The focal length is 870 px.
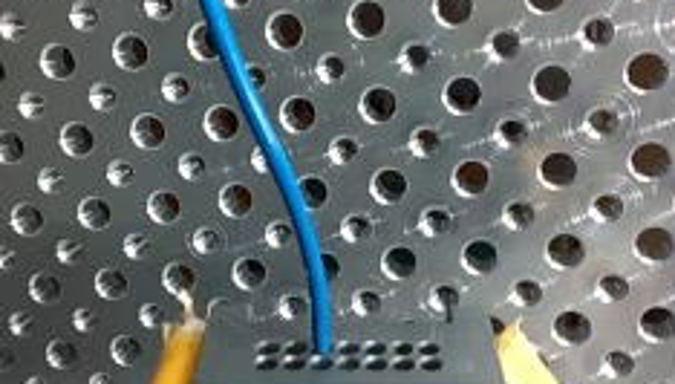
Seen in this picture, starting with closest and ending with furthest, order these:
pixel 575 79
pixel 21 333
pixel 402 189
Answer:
pixel 575 79
pixel 402 189
pixel 21 333

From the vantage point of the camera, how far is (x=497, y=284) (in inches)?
8.42

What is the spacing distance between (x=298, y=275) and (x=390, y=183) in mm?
34

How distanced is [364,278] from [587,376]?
0.060 meters

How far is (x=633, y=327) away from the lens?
210 mm

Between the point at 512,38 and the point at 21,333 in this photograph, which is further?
the point at 21,333

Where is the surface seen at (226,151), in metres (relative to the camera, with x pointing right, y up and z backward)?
(-0.028, 0.010, -0.219)

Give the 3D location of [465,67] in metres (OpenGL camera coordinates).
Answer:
(0.030, 0.029, -0.202)

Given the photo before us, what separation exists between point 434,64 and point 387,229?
42 millimetres

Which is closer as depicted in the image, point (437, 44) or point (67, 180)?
point (437, 44)

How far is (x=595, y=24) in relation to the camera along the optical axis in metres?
0.196

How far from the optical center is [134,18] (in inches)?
8.46

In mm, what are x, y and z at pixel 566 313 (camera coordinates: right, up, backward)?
(57, -30, -216)

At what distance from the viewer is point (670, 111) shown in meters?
0.195

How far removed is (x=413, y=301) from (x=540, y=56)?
0.068 m

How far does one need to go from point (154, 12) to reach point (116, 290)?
0.077m

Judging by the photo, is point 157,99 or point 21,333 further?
point 21,333

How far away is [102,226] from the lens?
232 millimetres

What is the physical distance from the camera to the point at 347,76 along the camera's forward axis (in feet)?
0.682

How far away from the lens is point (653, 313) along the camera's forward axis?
0.213 meters

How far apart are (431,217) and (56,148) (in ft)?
0.326

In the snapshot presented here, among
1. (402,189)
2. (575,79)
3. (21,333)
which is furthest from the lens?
(21,333)

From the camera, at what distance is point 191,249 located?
22.8 centimetres
